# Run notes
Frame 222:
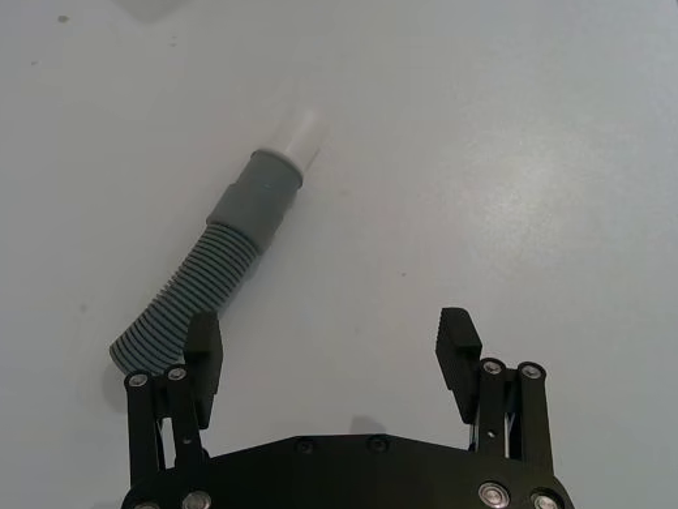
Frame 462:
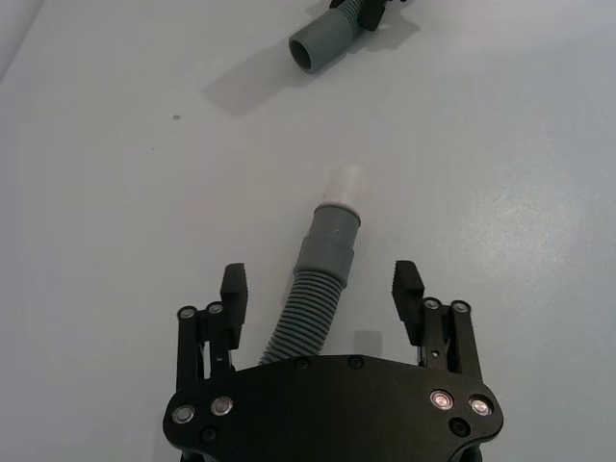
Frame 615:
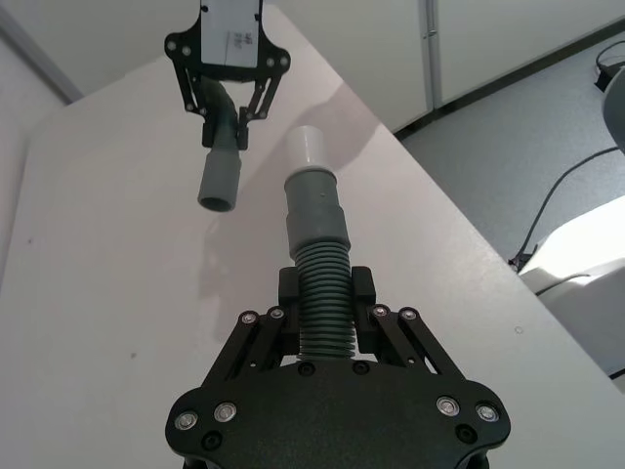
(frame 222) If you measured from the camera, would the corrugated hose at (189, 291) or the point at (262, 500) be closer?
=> the point at (262, 500)
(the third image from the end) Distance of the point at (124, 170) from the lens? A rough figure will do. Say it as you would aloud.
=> twenty-two centimetres
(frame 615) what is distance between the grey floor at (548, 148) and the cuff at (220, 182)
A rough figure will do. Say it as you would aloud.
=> one hundred thirty-nine centimetres
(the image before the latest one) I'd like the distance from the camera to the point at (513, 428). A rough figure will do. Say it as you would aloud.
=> fifteen centimetres
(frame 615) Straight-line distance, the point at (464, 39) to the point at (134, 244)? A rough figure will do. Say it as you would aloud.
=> one hundred thirty-one centimetres
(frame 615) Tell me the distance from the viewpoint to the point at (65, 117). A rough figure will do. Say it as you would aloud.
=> eighty centimetres
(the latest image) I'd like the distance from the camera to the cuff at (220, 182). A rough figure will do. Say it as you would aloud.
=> twenty-five centimetres
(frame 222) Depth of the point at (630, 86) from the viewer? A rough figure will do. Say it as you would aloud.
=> twenty-eight centimetres
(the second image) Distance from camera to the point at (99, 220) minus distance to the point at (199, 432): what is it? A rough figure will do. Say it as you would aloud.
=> twelve centimetres
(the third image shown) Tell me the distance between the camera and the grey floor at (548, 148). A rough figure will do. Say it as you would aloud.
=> one hundred thirty-one centimetres
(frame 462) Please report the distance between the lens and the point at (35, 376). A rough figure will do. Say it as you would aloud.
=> sixteen centimetres
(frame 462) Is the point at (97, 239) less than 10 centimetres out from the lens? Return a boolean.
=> false
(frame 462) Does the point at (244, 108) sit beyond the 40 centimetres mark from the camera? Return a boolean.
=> false
